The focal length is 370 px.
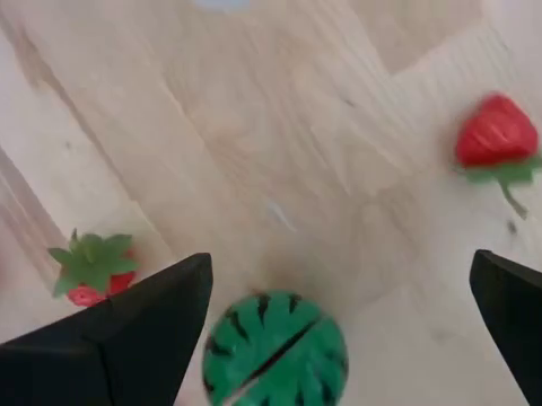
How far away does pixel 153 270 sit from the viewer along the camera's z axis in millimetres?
200

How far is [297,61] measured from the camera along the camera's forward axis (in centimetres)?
17.1

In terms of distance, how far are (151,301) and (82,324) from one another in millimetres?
13

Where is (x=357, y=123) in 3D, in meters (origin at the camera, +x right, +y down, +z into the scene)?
(0.041, -0.038, 0.170)

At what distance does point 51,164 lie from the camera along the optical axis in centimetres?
20.1

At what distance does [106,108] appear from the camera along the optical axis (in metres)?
0.191

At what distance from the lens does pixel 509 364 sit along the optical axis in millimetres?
84

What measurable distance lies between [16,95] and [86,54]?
1.73 inches

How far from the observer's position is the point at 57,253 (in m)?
0.169

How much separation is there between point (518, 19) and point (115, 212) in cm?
21.3

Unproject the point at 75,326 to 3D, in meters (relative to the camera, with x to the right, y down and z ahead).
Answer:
(-0.034, 0.021, 0.066)

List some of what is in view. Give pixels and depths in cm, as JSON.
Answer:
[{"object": "ball", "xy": [276, 350], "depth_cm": 13.4}]

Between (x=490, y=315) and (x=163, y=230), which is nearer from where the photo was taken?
(x=490, y=315)

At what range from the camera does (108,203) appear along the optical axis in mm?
199

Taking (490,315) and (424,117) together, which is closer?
(490,315)

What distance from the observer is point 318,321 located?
0.136m

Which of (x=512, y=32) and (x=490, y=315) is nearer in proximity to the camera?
(x=490, y=315)

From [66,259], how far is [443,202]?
0.175 metres
